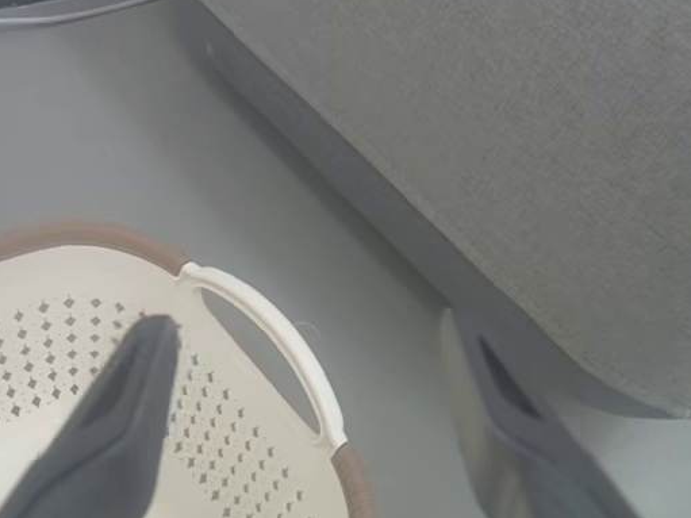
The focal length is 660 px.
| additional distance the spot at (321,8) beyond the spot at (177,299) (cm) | 12 |
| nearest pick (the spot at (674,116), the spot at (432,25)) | spot at (674,116) |
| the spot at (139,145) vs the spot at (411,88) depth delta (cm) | 16 |
